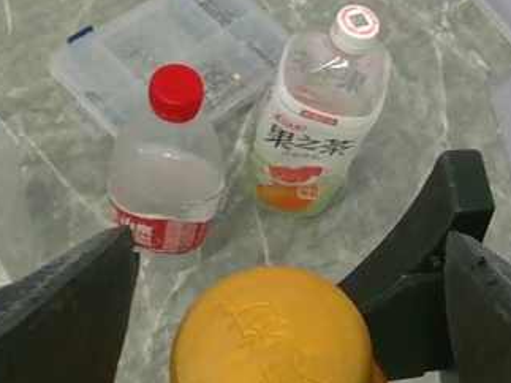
Query: If the robot picked up the orange cap seen at [271, 352] and carried it over to the red cap seen at [177, 83], would it move up or down in the image?
A. down B. up
Result: B
Query: If the robot picked up the red cap seen at [177, 83], which horizontal direction would it need to carry it to reach the orange cap seen at [271, 352]?
A. right B. left
Result: A
Query: In this wrist-camera shot, is the orange cap seen at [271, 352] to the right or the left of the white-labelled bottle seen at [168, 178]?
A. right B. left
Result: A
Query: Is the white-labelled bottle supposed to come closer to the camera or go farther from the camera to get to the orange cap seen at [271, 352]?
A. farther B. closer
Result: B
